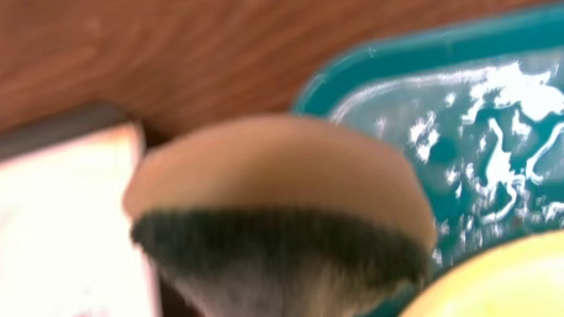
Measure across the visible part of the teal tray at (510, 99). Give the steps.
True size ≈ 8.9 cm
Edge pixels: (471, 24), (517, 238)
Size in the image = √((517 - 471)² + (238 - 24)²) = 219 px
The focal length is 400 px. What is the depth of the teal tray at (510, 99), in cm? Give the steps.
Distance from the camera = focal length · true size / size in the image = 400 · 8.9 / 219 = 16.3 cm
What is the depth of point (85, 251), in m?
0.227
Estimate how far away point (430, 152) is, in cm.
17.5
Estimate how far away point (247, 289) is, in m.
0.062
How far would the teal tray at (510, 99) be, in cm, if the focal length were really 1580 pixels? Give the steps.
Distance from the camera = focal length · true size / size in the image = 1580 · 8.9 / 219 = 64.2 cm
